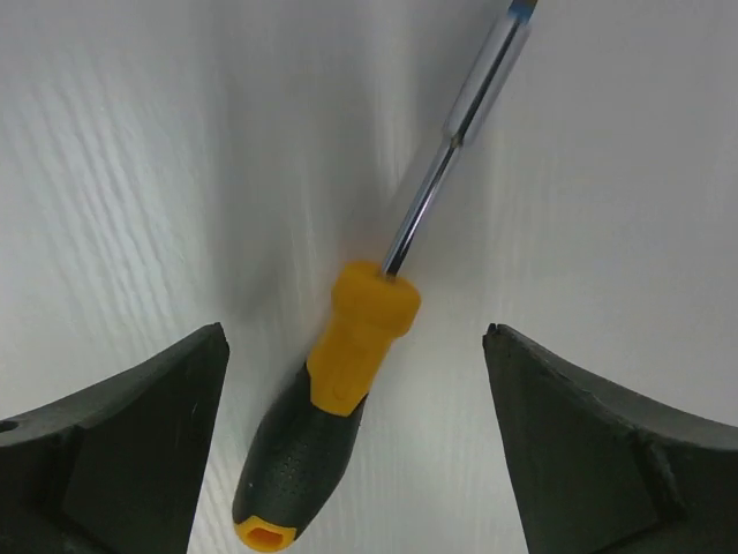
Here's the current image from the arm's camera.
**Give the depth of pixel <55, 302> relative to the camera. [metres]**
0.151 m.

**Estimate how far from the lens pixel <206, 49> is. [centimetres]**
12.9 cm.

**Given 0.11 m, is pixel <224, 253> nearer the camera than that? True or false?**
False.

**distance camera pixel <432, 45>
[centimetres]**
13.7 cm.

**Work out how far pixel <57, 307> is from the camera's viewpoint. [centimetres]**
15.2 cm.

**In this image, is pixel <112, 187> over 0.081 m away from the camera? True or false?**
True.

